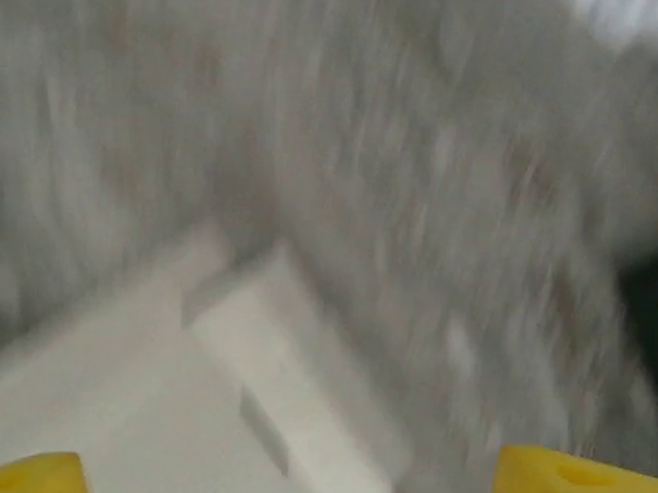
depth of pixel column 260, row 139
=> ~29.8 centimeters
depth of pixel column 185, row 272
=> ~27.1 centimeters
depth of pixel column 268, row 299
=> ~29.0 centimeters
